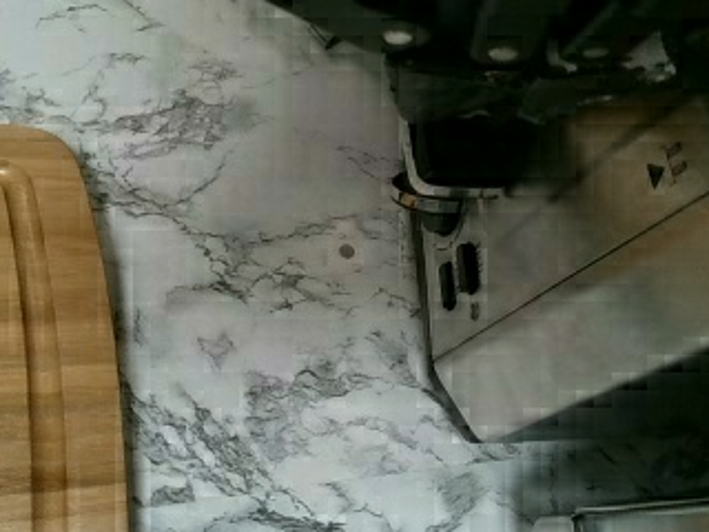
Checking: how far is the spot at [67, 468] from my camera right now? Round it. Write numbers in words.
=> Twenty centimetres.
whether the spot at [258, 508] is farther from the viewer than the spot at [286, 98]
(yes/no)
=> No.
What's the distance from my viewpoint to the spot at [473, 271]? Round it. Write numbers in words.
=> Twenty-one centimetres.
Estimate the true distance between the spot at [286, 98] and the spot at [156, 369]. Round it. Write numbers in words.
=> Thirteen centimetres.
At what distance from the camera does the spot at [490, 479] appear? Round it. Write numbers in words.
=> Twenty-six centimetres.
